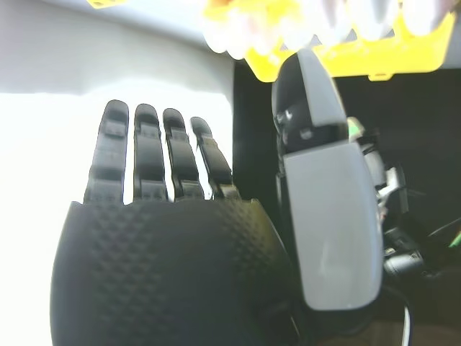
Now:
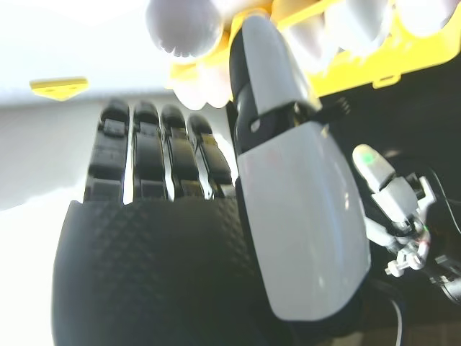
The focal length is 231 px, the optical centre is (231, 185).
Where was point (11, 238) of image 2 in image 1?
[10, 123]
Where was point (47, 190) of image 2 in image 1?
[54, 90]
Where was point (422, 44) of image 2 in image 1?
[415, 50]
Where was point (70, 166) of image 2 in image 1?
[81, 75]
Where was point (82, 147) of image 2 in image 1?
[96, 61]
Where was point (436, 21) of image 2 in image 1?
[427, 21]
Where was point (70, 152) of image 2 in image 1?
[84, 62]
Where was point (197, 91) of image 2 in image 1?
[222, 34]
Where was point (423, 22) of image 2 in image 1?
[418, 20]
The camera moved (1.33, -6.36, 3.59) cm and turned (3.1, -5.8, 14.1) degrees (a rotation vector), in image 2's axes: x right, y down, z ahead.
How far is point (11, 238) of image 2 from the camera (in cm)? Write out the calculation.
Same point in image 1: (10, 123)
Lens distortion: too large to triangulate
Depth by eye ≈ 27.4 cm
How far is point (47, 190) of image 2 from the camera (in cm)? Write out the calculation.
Same point in image 1: (54, 90)
Lens distortion: too large to triangulate
Depth by eye ≈ 30.7 cm
